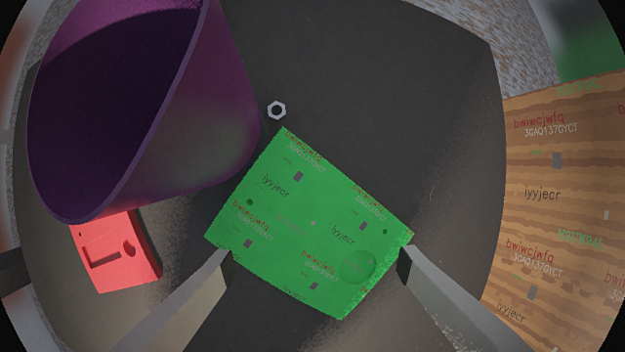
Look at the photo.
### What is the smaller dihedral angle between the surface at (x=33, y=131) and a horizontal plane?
90°

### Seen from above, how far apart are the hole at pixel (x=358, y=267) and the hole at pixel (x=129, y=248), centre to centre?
0.205 metres

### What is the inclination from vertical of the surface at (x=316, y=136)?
90°

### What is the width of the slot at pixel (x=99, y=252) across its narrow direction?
0.027 metres

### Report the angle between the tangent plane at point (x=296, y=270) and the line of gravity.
90°

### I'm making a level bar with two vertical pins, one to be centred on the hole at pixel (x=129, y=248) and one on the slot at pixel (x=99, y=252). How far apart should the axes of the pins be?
0.057 metres

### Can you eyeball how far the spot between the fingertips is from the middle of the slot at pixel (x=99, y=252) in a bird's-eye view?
0.224 metres

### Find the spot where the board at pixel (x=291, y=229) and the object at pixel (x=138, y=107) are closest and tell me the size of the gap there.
0.006 metres

